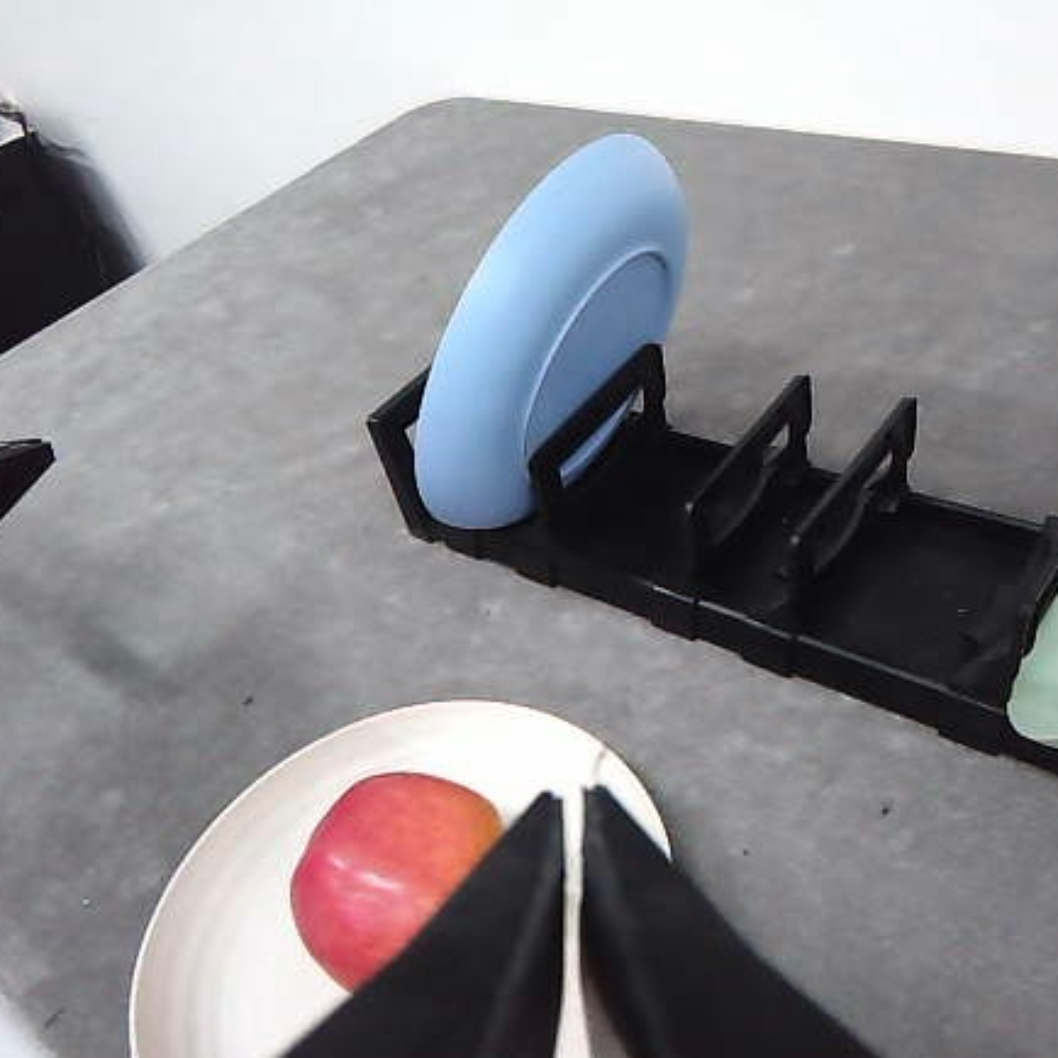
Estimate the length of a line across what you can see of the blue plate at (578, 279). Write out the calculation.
Real size: about 18.5 cm
Edge pixels: (419, 494), (671, 168)
Size in the image = sqrt((671 - 419)^2 + (494 - 168)^2) = 412 px
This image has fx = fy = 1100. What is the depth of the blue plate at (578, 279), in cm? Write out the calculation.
Distance from the camera = focal length * real size / size in the image = 1100 * 18.5 / 412 = 49.4 cm
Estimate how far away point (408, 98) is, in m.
1.134
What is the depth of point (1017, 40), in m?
0.727
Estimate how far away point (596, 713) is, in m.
0.486
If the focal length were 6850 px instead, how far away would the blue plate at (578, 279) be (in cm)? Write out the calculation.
Distance from the camera = focal length * real size / size in the image = 6850 * 18.5 / 412 = 307.6 cm
